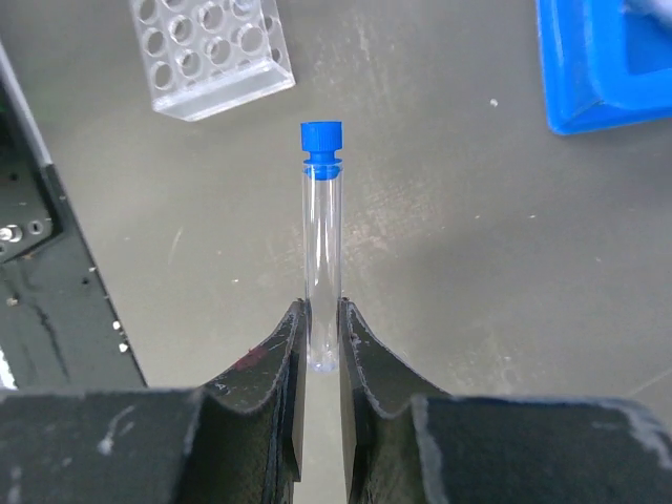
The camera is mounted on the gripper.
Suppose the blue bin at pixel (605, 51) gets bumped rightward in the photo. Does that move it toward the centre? No.
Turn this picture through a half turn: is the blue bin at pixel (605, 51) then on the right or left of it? Left.
